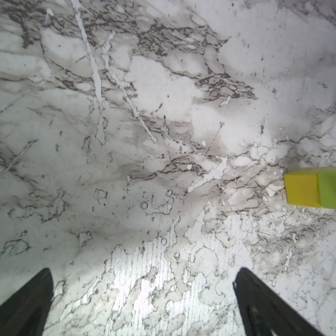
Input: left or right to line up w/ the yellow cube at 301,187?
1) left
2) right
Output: 2
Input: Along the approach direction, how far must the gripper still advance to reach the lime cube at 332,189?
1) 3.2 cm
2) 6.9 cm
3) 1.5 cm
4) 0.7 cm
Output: 2
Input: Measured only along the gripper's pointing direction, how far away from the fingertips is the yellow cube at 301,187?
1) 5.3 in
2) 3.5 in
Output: 2
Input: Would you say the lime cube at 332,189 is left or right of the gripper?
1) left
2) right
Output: 2
